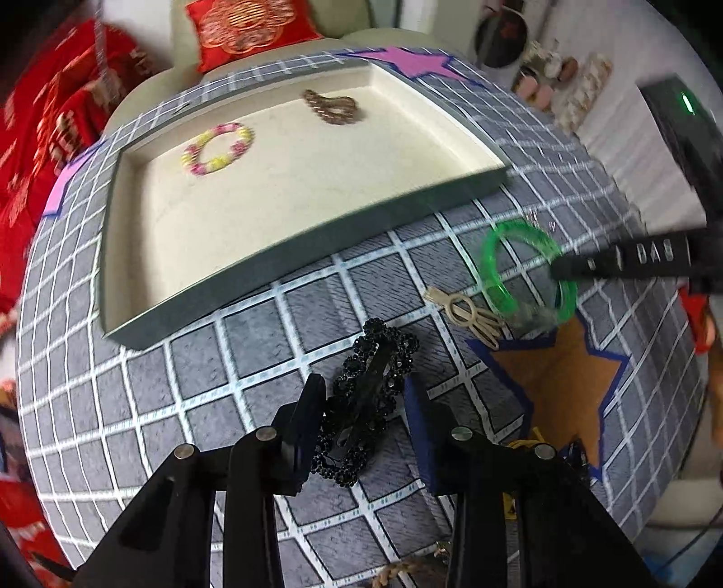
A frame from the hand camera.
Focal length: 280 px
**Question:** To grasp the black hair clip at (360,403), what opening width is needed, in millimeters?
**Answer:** 27 mm

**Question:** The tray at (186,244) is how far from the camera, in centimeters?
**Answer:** 15.8 cm

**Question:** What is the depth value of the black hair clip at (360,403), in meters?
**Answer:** 0.111 m

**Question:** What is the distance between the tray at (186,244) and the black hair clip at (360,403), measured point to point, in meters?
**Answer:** 0.152 m

